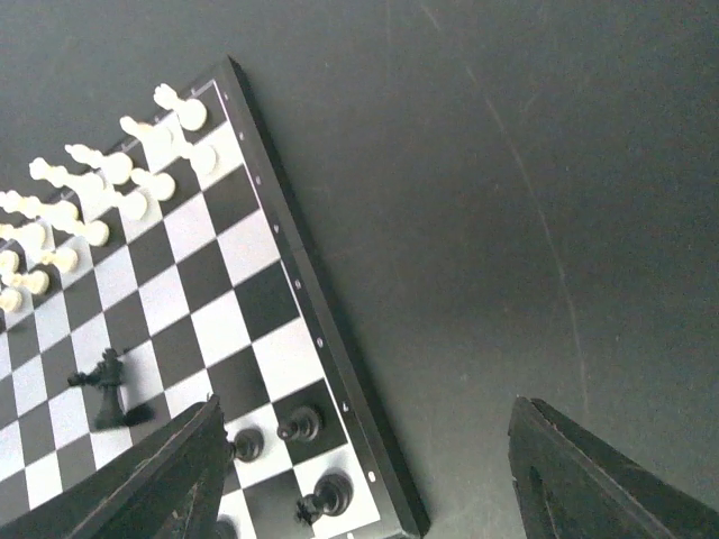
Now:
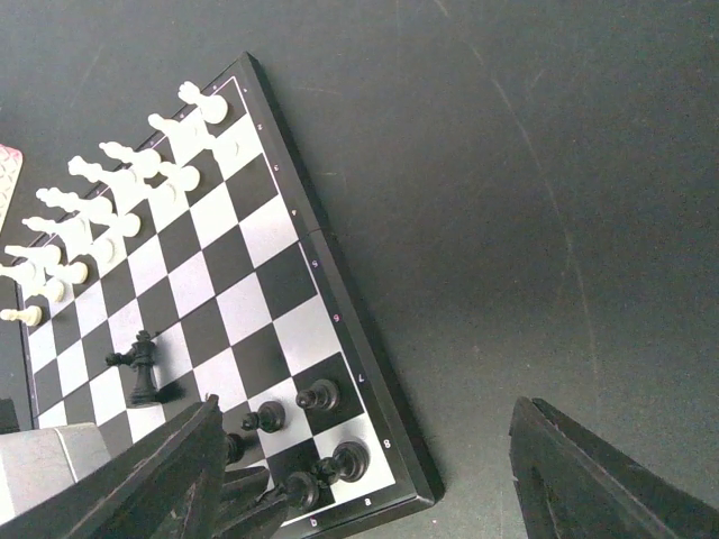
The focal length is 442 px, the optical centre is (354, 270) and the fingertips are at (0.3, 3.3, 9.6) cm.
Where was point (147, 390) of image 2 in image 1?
[113, 413]
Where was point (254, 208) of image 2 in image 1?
[233, 222]
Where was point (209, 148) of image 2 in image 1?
[186, 157]
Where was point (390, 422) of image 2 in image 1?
[374, 453]
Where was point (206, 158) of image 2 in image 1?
[182, 167]
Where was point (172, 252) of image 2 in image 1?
[143, 264]
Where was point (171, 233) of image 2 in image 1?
[142, 244]
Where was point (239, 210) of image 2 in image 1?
[217, 223]
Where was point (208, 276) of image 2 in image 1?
[182, 292]
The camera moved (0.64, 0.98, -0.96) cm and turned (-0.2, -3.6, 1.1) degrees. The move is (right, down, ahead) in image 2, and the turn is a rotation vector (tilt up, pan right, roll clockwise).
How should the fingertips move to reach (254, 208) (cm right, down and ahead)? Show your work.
Match in image 1: (233, 222)
Lens distortion: small
Without the rotation = (233, 222) rotated by (0.2, 3.6, -1.1) degrees = (261, 223)
Shift in y = 223 − 208 = 15 px
Pixels from centre = 223 − 270 = -47 px
Depth = (focal length × move down − pixels from centre × move ahead) ÷ shift = (442 × 0.98 − (-47) × (-0.96)) ÷ 15 = (433.16 − 45.12) ÷ 15 = 388.04 ÷ 15 = 25.9 cm
Right of the camera = (x − centre x) × depth ÷ focal length = (254 − 354) × 25.9 ÷ 442 = -5.9 cm
Down from the camera = (y − centre y) × depth ÷ focal length = (208 − 270) × 25.9 ÷ 442 = -3.6 cm
From the fingertips = (right, down, depth) − fingertips = (-5.9, -3.6, 25.9) − (0.3, 3.3, 9.6) = (-6.2, -6.9, 16.3) cm
Would the fingertips close on that exact spot? no
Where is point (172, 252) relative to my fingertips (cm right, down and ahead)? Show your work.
Match in image 1: (143, 264)
Lens distortion: small, but the point shifts too little to triangulate reliably
Depth by eye ≈ 28.1 cm
Right of the camera = (x − centre x) × depth ÷ focal length = (172 − 354) × 28.1 ÷ 442 = -11.6 cm
Down from the camera = (y − centre y) × depth ÷ focal length = (252 − 270) × 28.1 ÷ 442 = -1.1 cm
From the fingertips = (right, down, depth) − fingertips = (-11.6, -1.1, 28.1) − (0.3, 3.3, 9.6) = (-11.9, -4.4, 18.5) cm
Would the fingertips close on that exact spot? no
